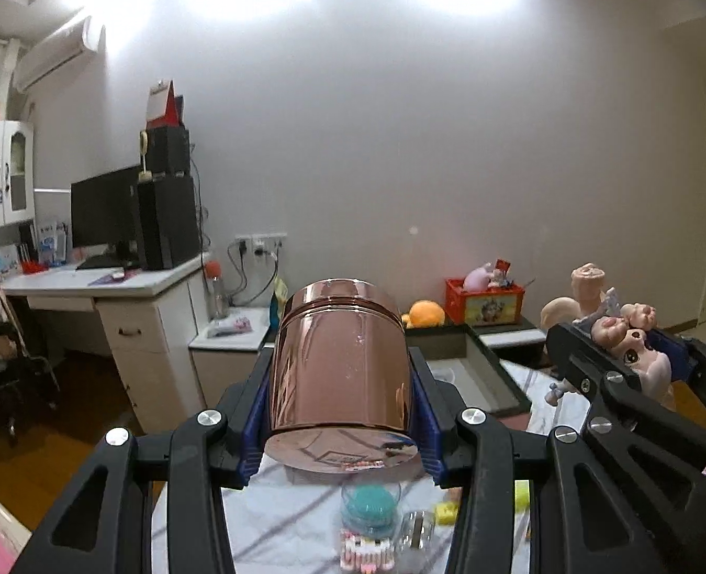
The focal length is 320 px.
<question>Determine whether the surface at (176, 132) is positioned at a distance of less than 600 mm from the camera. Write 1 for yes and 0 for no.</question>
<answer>0</answer>
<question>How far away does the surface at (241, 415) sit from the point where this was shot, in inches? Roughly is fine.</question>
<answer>3 in</answer>
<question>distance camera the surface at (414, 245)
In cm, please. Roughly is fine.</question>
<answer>143 cm</answer>
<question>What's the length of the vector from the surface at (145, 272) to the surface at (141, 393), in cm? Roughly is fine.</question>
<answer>49 cm</answer>
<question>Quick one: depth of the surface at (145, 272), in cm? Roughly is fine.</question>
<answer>108 cm</answer>
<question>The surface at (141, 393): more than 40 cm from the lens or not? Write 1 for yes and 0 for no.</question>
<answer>1</answer>
